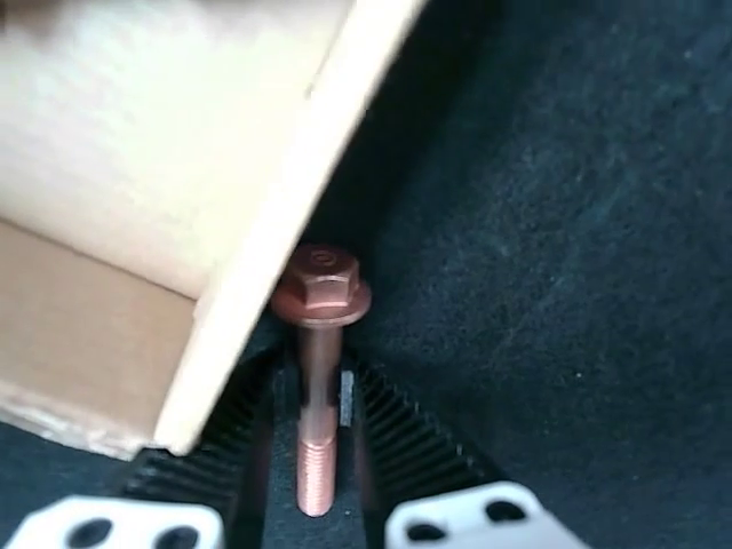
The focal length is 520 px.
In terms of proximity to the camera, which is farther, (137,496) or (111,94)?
(111,94)

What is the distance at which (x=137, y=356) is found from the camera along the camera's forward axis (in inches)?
4.02

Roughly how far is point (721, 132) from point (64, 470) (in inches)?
7.21

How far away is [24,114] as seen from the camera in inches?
3.98

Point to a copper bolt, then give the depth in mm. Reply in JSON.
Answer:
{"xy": [320, 293], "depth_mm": 103}

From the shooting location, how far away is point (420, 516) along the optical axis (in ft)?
0.245

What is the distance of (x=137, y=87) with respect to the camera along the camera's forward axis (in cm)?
10.0

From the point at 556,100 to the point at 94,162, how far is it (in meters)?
0.093

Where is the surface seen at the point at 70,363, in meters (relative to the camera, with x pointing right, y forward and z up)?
(-0.054, 0.095, -0.016)

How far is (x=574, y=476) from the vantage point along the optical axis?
0.151 meters

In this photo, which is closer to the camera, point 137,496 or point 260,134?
point 137,496

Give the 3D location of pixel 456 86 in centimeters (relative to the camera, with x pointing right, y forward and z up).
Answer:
(1.7, 10.0, 3.6)

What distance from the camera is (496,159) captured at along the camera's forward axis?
10.6 centimetres

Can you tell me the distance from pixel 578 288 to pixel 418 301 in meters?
0.037

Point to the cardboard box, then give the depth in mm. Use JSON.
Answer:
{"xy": [286, 219], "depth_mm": 66}

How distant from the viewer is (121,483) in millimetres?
80

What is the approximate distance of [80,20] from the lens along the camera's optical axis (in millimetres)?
94

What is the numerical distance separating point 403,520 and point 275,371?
4.9 centimetres

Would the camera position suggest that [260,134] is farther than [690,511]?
No
